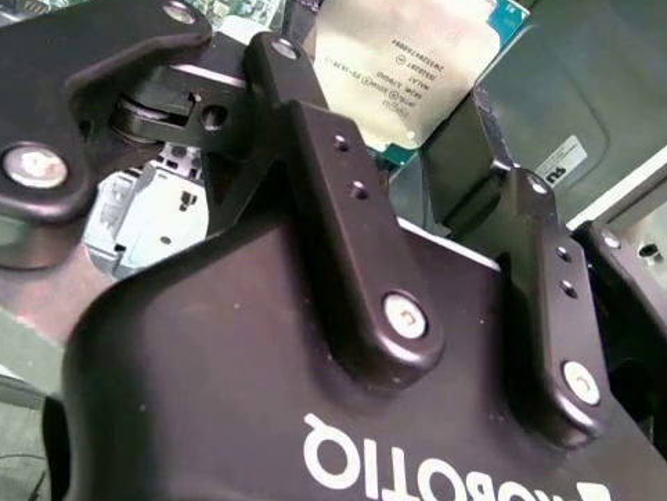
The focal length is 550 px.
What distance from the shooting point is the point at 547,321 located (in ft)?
0.248

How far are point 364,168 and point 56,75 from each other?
0.141 feet

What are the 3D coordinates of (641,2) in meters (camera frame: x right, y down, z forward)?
(0.126, -0.101, 0.222)

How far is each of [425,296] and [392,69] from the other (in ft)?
0.260

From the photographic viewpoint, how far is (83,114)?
75mm

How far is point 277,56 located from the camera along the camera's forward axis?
9.9cm

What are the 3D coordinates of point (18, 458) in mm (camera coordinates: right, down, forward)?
(-1794, 1187, 3102)

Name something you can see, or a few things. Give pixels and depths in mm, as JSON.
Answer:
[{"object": "silvery-grey square chip", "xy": [414, 36], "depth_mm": 125}]

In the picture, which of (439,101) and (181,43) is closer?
(181,43)

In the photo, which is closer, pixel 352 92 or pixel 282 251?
pixel 282 251

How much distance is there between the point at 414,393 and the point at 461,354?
11 mm

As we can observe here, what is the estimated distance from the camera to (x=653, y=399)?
9.2 centimetres

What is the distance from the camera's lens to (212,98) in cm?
9.6

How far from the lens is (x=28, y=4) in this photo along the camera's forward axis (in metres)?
0.285

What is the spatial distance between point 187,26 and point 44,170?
46mm

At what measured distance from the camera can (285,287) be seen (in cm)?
6.6

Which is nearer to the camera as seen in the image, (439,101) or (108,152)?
(108,152)

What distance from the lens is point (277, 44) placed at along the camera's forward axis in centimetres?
10.2
